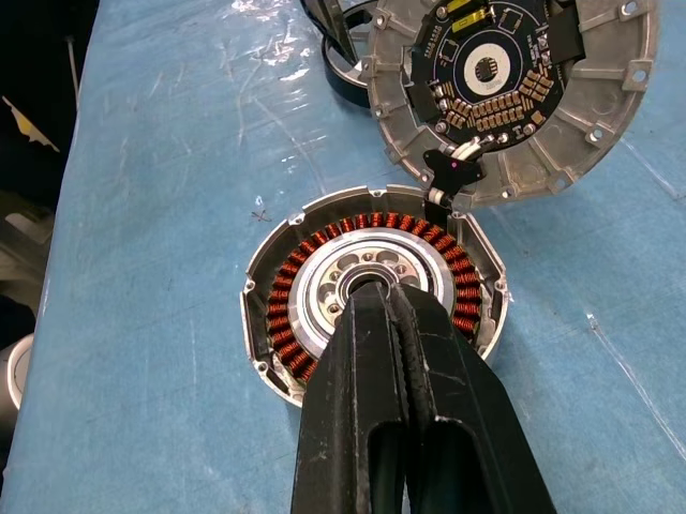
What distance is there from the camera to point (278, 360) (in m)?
0.14

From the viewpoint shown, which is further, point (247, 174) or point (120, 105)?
point (120, 105)

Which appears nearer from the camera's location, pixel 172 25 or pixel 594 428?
pixel 594 428

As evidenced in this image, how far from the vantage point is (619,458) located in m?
0.13

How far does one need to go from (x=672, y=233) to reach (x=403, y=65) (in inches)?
4.83

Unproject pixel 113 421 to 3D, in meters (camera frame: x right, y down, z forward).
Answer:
(-0.089, 0.064, 0.167)

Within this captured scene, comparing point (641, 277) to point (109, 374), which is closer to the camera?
point (641, 277)

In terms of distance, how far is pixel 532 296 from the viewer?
0.529ft

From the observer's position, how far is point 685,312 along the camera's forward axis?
14.5 centimetres

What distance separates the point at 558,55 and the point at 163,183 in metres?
0.21

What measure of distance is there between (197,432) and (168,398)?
0.065 ft

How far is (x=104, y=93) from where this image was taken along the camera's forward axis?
334 millimetres

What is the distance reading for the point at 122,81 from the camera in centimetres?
33.9

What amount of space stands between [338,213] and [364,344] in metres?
0.11

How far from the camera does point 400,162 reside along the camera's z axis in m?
0.17

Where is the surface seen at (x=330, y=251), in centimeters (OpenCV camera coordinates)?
(-0.2, -0.3, 15.9)

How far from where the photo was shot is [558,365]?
145 mm
